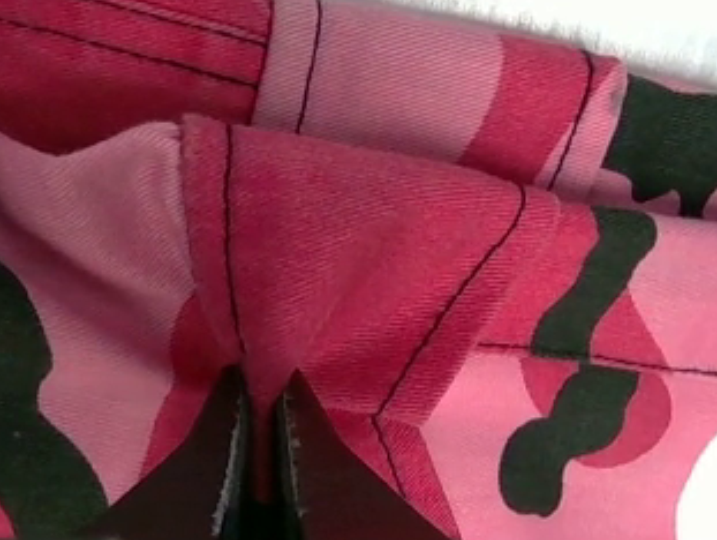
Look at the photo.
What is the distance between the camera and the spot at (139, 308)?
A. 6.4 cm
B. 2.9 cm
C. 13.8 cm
C.
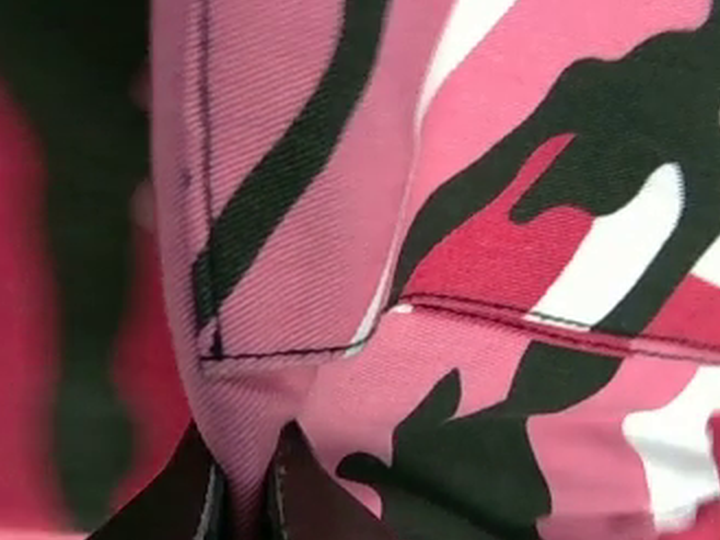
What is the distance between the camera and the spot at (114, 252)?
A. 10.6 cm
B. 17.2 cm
B.
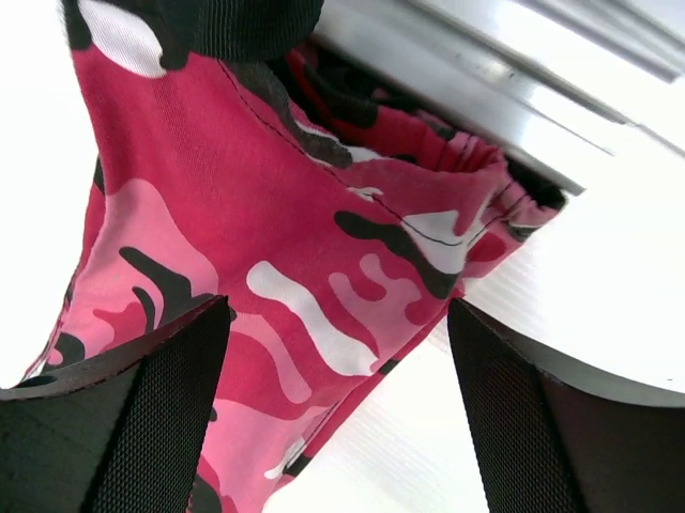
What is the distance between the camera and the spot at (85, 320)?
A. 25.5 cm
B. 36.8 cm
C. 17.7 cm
A.
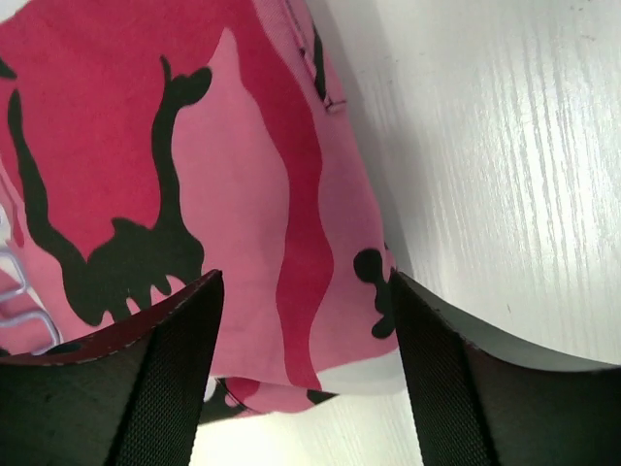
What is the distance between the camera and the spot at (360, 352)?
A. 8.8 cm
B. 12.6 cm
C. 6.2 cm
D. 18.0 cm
D.
